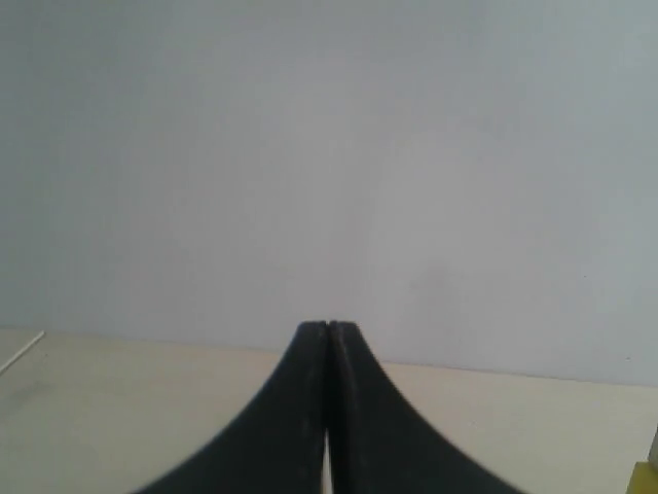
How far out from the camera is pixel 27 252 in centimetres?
70.4

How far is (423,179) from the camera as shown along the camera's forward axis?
0.680 metres

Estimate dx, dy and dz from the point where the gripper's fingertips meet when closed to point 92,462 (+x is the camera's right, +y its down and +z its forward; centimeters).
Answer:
(-23.6, 20.5, 38.9)

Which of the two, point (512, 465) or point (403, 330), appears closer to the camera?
point (512, 465)

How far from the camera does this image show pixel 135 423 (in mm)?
572

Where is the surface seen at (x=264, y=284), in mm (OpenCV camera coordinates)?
(-89, 86, 720)

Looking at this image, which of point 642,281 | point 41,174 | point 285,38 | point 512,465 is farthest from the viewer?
point 642,281

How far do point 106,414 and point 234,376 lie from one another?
0.163 metres

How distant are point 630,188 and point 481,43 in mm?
284

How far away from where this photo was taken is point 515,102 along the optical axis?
0.654 metres

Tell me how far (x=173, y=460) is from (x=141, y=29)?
19.50 inches

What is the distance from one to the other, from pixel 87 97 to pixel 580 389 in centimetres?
78.9

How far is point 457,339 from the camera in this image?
2.449 ft

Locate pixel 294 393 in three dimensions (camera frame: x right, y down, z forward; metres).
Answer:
(-0.005, 0.028, 0.084)

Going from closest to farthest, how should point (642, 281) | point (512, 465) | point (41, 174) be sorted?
point (512, 465)
point (41, 174)
point (642, 281)

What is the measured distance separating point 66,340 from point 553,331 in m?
0.702

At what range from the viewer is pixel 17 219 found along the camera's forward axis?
0.691 metres

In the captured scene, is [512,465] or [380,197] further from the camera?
[380,197]

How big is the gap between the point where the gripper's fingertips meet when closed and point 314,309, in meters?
0.618

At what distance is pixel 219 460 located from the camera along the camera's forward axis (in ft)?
0.212

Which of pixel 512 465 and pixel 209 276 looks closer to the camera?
pixel 512 465

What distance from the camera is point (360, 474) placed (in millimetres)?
62

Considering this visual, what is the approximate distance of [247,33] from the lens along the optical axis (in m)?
0.627

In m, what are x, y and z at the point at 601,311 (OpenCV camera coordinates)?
(0.396, 0.125, 0.736)

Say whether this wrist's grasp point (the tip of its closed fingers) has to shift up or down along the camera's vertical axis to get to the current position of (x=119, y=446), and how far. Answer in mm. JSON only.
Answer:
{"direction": "down", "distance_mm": 200}

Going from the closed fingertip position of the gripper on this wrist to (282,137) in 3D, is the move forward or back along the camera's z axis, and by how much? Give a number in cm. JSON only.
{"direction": "forward", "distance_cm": 54.3}

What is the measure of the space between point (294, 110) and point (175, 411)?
39.4 centimetres
